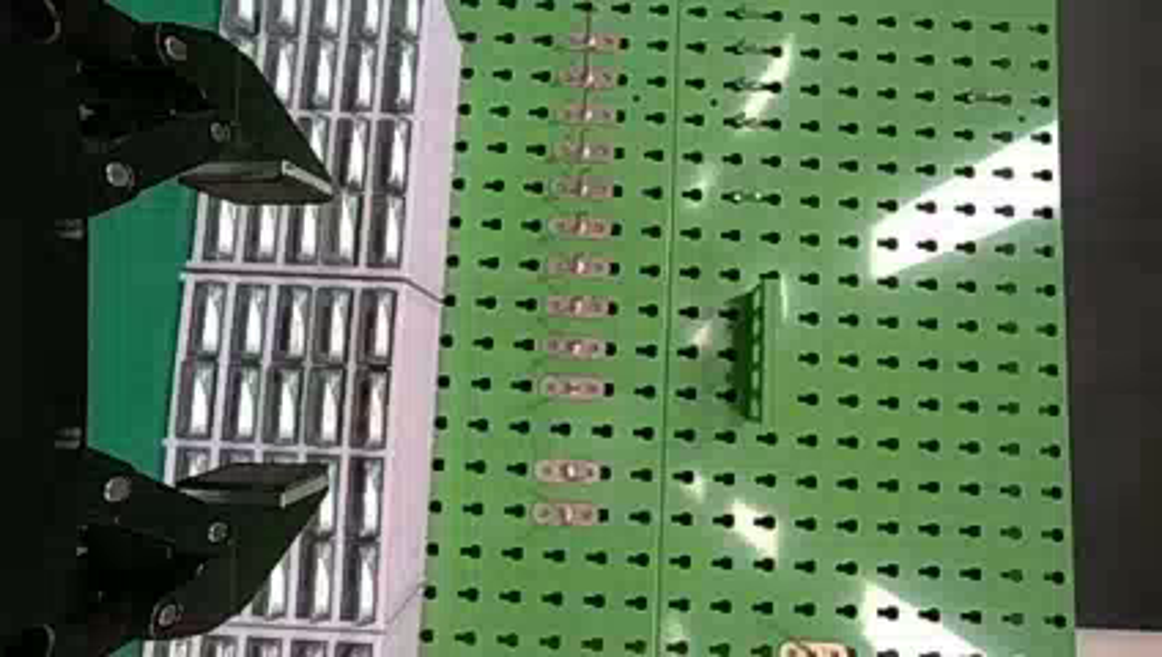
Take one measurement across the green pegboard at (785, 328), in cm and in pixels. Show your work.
Physical size: about 77.0 cm
Edge pixels: (448, 328), (1061, 328)
Size in the image = 1061 - 448 = 613 px
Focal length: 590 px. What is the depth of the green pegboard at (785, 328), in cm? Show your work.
Distance = focal length * physical size / size in the image = 590 * 77.0 / 613 = 74.1 cm
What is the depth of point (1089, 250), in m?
0.817
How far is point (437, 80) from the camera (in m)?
0.662
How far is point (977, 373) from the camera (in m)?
0.727
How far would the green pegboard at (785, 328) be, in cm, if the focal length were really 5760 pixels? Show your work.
Distance = focal length * physical size / size in the image = 5760 * 77.0 / 613 = 723.5 cm
